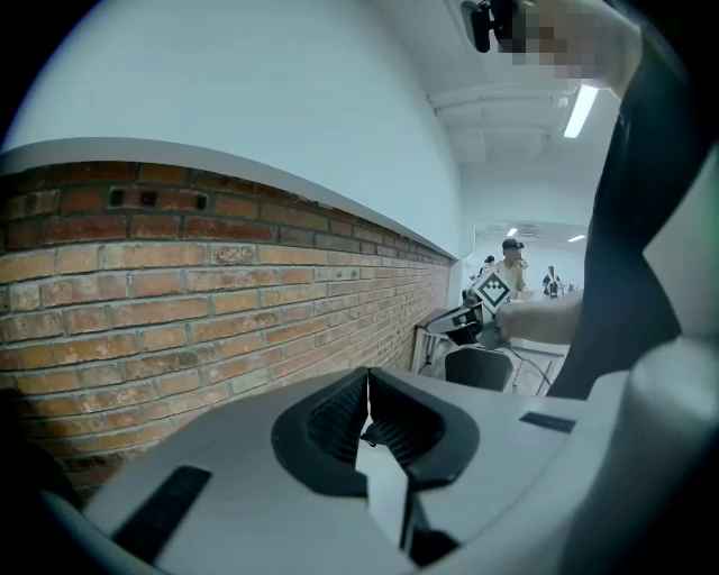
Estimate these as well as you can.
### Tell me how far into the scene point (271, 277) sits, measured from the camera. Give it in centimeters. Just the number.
43.7

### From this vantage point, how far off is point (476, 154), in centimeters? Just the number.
194.0

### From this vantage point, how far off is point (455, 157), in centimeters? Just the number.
200.5

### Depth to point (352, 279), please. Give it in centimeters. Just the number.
71.0

